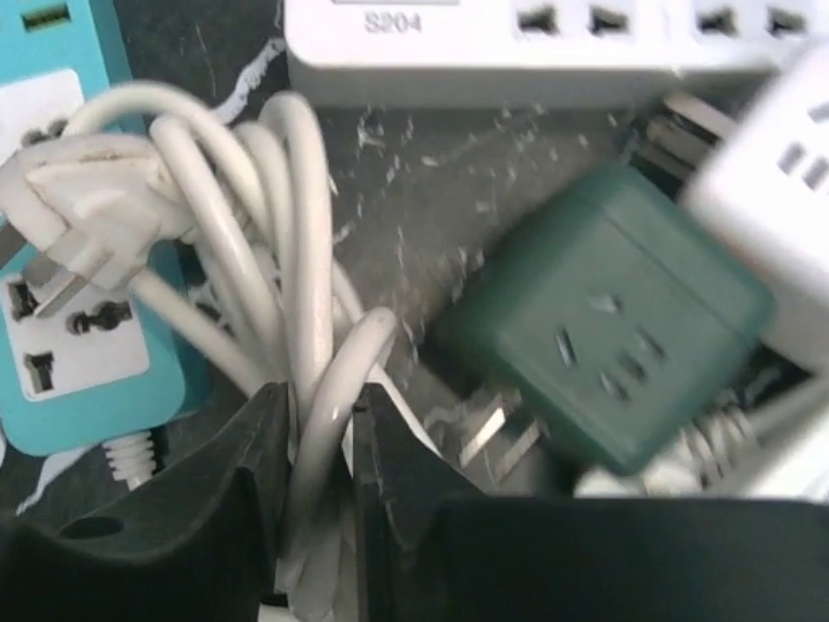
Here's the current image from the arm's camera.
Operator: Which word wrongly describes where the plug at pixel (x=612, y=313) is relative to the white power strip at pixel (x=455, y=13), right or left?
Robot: left
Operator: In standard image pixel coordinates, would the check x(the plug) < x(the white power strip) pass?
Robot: no
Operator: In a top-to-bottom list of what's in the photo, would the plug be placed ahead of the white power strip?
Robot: no
